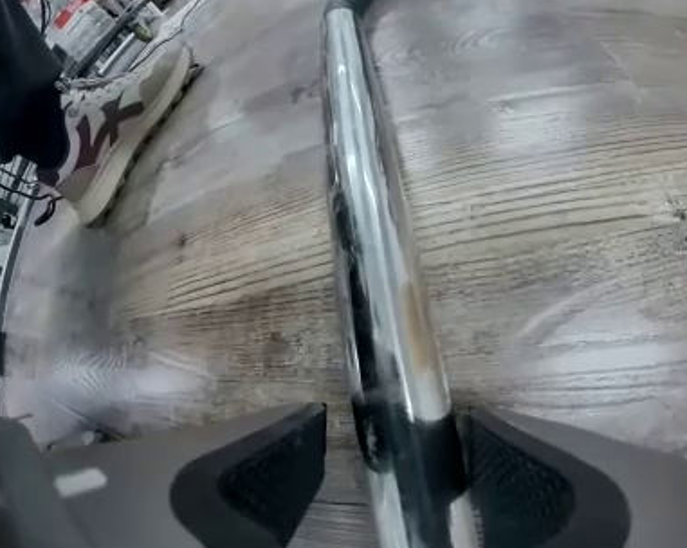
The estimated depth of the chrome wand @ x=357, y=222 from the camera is 4.4 inches.
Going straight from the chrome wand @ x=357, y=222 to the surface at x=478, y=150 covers 3.1 inches.
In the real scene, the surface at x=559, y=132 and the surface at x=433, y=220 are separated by 3.4 inches, point to point.
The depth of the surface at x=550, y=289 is 3.7 inches.
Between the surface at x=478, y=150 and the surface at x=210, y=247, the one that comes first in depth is the surface at x=478, y=150.
